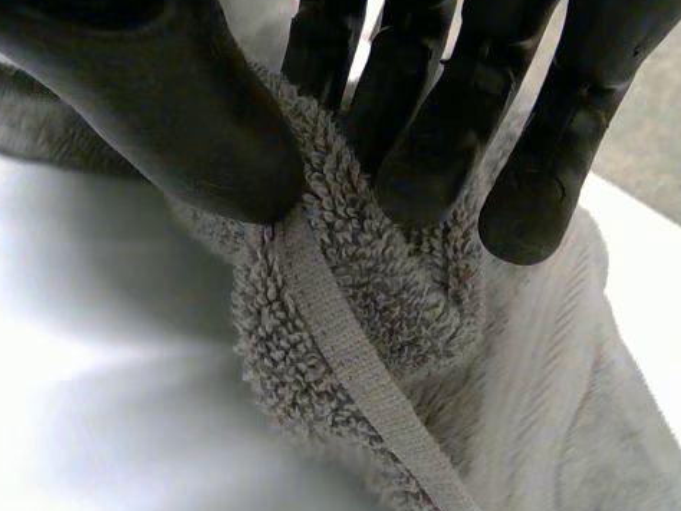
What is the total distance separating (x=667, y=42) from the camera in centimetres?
61.1

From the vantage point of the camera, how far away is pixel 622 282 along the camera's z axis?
413mm

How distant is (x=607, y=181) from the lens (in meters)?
0.662

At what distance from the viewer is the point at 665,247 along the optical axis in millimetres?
526
